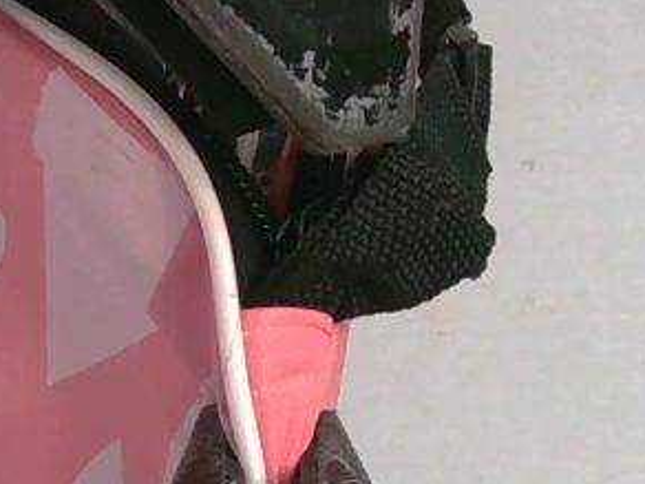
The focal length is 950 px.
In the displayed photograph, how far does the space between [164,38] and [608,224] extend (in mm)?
219

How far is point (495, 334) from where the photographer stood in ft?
0.99

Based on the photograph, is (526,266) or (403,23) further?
(526,266)

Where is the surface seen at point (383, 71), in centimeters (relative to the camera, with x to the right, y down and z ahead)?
(0.6, -1.8, 10.3)

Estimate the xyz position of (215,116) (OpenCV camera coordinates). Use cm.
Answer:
(-1.3, -1.5, 11.7)

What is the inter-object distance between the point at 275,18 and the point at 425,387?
8.70 inches

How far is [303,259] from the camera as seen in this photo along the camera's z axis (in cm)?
11.7

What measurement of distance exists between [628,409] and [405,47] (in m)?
0.22

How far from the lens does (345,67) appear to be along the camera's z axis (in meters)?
0.10

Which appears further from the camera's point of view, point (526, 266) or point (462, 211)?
point (526, 266)

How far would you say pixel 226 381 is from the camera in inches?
4.45

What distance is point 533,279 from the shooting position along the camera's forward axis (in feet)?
0.99

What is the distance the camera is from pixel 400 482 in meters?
0.30

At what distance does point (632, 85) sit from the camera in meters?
0.30

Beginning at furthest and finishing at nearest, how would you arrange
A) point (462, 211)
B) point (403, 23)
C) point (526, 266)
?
point (526, 266) > point (462, 211) > point (403, 23)

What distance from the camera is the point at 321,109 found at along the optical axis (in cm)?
10.1

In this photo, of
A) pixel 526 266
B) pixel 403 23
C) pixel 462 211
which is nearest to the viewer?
pixel 403 23

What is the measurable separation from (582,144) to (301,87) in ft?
0.73

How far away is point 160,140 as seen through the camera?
12.0cm

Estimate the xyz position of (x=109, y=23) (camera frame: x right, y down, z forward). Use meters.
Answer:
(-0.027, -0.028, 0.122)

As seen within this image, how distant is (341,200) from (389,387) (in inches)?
7.60

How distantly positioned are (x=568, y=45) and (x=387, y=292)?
0.681 ft
